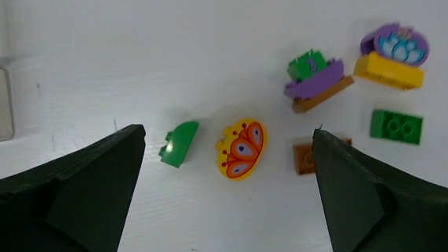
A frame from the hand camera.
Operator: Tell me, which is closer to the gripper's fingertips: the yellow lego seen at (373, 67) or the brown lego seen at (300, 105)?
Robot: brown lego
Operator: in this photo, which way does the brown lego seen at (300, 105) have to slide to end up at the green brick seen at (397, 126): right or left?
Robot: right
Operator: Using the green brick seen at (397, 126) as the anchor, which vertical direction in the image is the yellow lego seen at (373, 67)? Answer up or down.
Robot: up
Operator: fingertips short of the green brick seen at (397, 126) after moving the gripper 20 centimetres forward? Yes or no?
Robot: no
